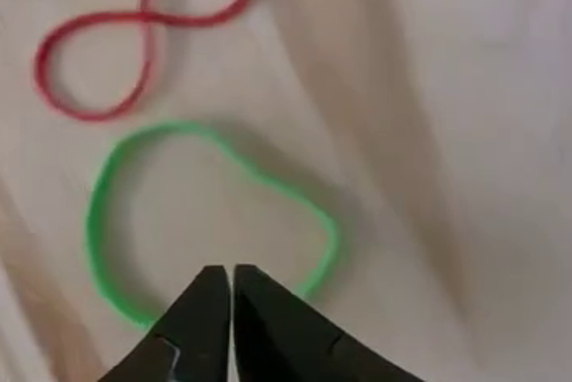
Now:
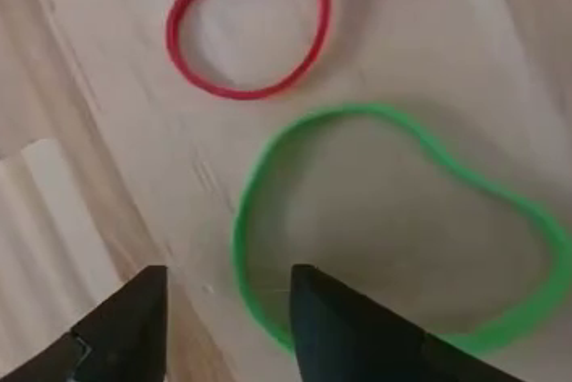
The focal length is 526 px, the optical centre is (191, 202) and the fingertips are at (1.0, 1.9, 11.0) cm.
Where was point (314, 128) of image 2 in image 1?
[146, 142]
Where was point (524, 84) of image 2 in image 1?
[301, 109]
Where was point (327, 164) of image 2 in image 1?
[157, 170]
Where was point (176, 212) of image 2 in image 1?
[45, 212]
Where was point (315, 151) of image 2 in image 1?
[149, 160]
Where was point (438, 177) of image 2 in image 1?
[241, 180]
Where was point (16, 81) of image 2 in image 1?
out of view
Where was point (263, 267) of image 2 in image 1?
[113, 254]
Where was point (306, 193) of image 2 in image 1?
[142, 194]
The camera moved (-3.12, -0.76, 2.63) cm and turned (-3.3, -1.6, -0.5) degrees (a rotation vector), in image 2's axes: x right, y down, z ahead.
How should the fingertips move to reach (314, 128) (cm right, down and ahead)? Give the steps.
Same point in image 1: (146, 142)
Lens distortion: small
Corrected for the turn = (146, 142) rotated by (3.3, 1.6, 0.5) degrees = (161, 111)
Disparity in x = 161 − 314 = -153 px
Pixels from centre = 161 − 191 = -30 px
Depth = (focal length × move right − pixels from centre × move ahead) ÷ disparity = (526 × (-3.12) − (-30) × 2.63) ÷ (-153) = (-1641.12 − (-78.9)) ÷ (-153) = -1562.22 ÷ (-153) = 10.2 cm
Right of the camera = (x − centre x) × depth ÷ focal length = (314 − 191) × 10.2 ÷ 526 = 2.4 cm
Down from the camera = (y − centre y) × depth ÷ focal length = (128 − 202) × 10.2 ÷ 526 = -1.4 cm
Offset = (right, down, depth) − fingertips = (2.4, -1.4, 10.2) − (1.0, 1.9, 11.0) = (1.4, -3.3, -0.8) cm
Between the fingers? no
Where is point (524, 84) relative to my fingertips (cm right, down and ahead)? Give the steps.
Same point in image 1: (301, 109)
Lens distortion: small
Corrected for the turn = (301, 109) rotated by (3.3, 1.6, 0.5) degrees = (319, 78)
Disparity in x = 319 − 524 = -205 px
Pixels from centre = 319 − 191 = 128 px
Depth = (focal length × move right − pixels from centre × move ahead) ÷ disparity = (526 × (-3.12) − 128 × 2.63) ÷ (-205) = (-1641.12 − 336.64) ÷ (-205) = -1977.76 ÷ (-205) = 9.6 cm
Right of the camera = (x − centre x) × depth ÷ focal length = (524 − 191) × 9.6 ÷ 526 = 6.1 cm
Down from the camera = (y − centre y) × depth ÷ focal length = (84 − 202) × 9.6 ÷ 526 = -2.2 cm
Offset = (right, down, depth) − fingertips = (6.1, -2.2, 9.6) − (1.0, 1.9, 11.0) = (5.1, -4.1, -1.4) cm
Between the fingers? no
